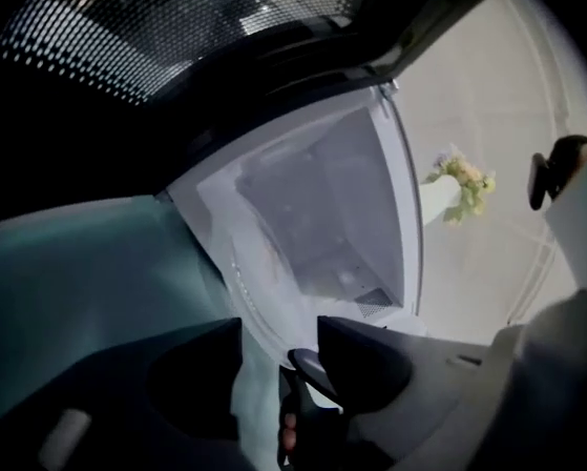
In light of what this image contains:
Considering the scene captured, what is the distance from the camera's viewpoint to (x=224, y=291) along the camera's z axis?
168 mm

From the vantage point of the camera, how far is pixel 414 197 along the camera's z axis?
0.149 m

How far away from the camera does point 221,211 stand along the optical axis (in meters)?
0.148

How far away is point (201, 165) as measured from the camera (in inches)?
4.65

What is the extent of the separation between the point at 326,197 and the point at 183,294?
0.375 metres

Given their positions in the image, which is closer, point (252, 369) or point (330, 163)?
point (252, 369)

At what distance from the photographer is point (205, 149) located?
9.9 centimetres

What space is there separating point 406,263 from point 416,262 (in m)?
0.017

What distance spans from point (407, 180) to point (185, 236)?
239 mm

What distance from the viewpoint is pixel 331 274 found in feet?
1.163

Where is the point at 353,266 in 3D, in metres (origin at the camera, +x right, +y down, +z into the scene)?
(0.139, 0.071, 0.352)

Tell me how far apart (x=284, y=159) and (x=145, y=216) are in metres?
0.320

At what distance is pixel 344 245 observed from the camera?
0.425 m

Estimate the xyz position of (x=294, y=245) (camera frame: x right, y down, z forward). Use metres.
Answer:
(0.003, 0.028, 0.440)

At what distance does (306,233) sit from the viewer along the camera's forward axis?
1.425 feet

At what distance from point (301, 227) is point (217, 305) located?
1.032ft

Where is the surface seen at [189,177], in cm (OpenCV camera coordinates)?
(-9.3, -5.4, 12.1)

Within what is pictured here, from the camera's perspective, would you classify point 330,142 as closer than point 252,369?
No

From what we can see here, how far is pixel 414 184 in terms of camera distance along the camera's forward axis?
0.145 meters

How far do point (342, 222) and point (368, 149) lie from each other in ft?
0.912

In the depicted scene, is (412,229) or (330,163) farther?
(330,163)

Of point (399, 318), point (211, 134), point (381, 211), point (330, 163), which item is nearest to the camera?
point (211, 134)

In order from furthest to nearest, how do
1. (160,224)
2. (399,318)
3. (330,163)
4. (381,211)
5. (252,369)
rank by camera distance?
(330,163)
(399,318)
(381,211)
(252,369)
(160,224)
